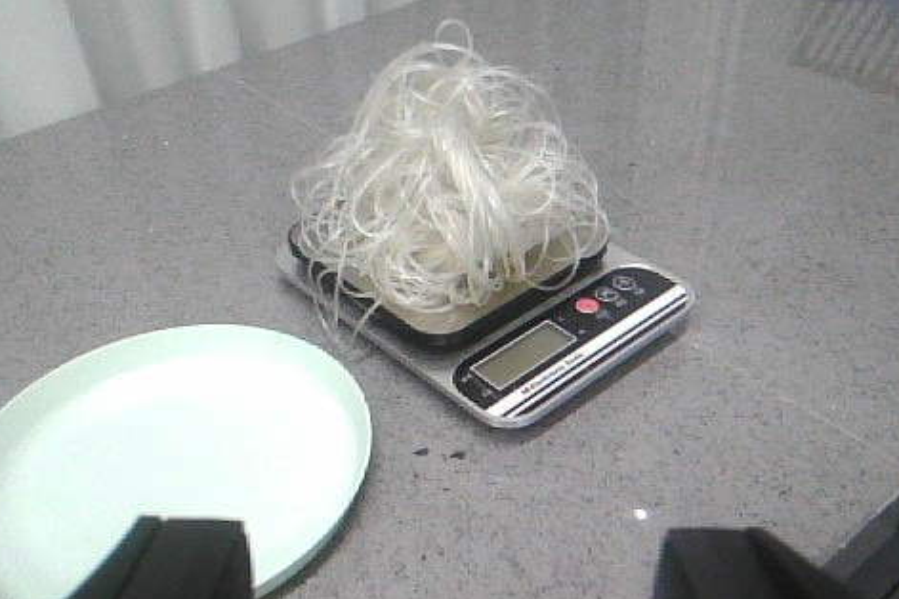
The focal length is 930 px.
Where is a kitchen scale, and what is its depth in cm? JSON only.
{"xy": [510, 357], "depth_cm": 45.5}
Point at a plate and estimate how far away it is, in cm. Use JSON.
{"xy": [210, 420], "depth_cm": 45.6}
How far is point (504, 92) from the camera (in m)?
0.47
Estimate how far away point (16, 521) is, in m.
0.41
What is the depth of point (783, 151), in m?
0.64
